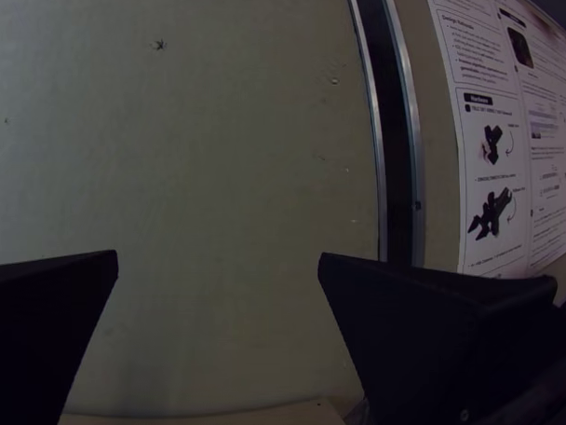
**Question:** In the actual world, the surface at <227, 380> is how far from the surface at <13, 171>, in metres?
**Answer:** 0.526

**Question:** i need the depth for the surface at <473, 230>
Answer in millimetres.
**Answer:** 636

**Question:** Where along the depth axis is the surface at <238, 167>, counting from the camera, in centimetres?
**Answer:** 49.9

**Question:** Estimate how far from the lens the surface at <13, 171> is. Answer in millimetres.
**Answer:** 388

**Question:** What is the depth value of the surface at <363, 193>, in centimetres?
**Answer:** 56.6

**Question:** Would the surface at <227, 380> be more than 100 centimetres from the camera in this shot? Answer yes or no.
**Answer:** No.

